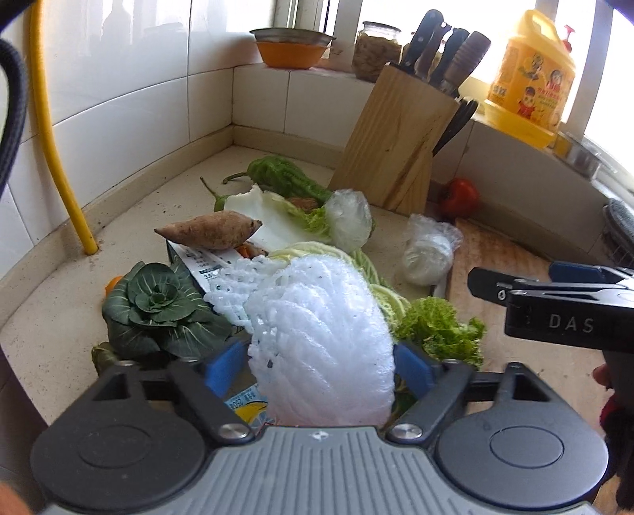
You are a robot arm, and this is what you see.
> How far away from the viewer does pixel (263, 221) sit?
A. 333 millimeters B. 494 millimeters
A
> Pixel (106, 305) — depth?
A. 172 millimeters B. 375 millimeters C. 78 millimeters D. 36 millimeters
A
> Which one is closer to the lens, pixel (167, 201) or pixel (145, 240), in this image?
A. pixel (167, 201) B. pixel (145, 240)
B
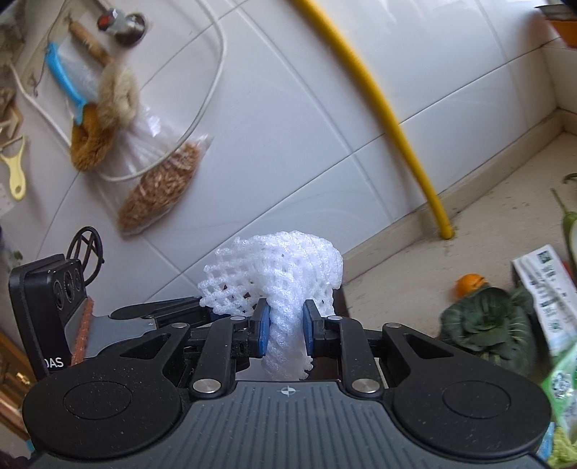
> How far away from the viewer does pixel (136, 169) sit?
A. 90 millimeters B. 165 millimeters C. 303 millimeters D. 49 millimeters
C
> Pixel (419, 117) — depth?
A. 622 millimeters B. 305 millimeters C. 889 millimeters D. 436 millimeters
B
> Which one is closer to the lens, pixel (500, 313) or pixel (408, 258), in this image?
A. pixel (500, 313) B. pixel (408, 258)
A
